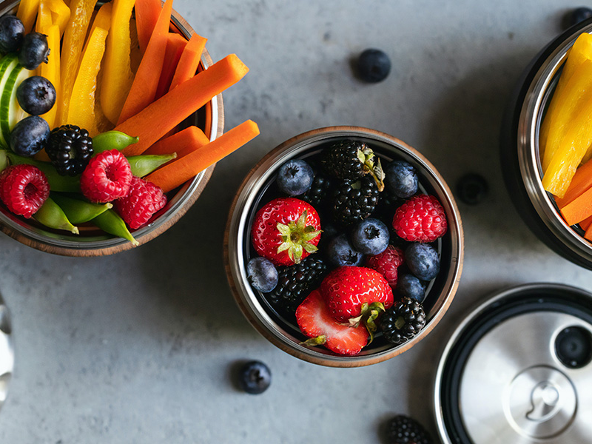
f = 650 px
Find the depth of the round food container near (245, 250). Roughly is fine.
around 0.29 m
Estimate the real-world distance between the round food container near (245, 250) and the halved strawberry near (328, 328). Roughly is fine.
around 0.05 m
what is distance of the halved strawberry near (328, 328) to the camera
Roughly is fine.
around 0.28 m
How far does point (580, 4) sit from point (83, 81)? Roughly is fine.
around 0.26 m
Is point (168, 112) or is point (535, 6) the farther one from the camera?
point (535, 6)
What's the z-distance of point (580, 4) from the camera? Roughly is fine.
around 0.35 m
